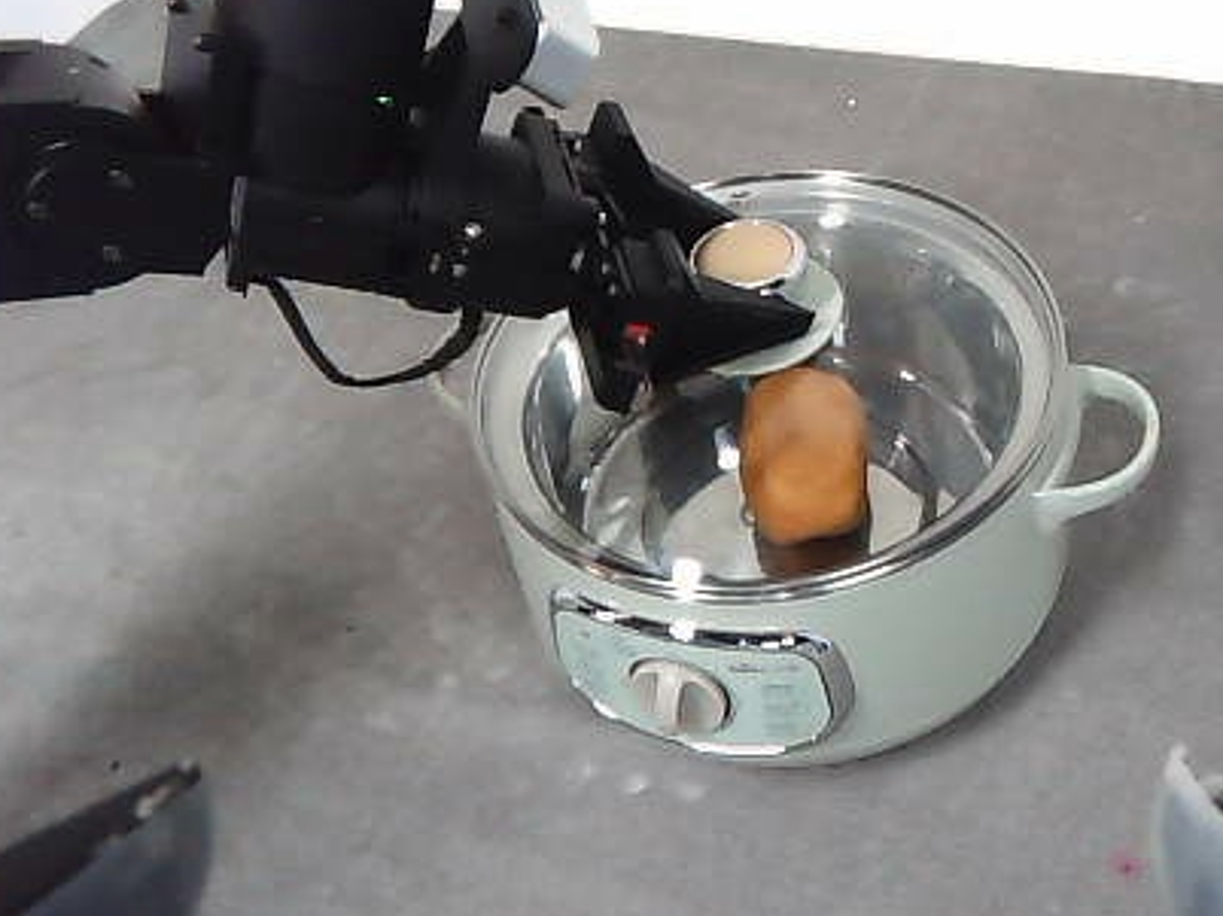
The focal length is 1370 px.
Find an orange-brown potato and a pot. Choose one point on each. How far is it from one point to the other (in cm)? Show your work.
Orange-brown potato: pixel (804, 461), depth ≈ 56.3 cm
Pot: pixel (935, 637), depth ≈ 51.3 cm
Offset across the image ≈ 8.3 cm
Depth offset = 56.3 - 51.3 = 5.0 cm
Straight-line distance = sqrt(offset across the image^2 + depth offset^2) = sqrt(8.3^2 + 5.0^2) = 9.7 cm
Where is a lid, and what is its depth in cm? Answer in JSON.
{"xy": [947, 318], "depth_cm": 58.8}
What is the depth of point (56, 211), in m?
0.390
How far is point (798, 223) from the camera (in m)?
0.591
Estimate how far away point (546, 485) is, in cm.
55.8
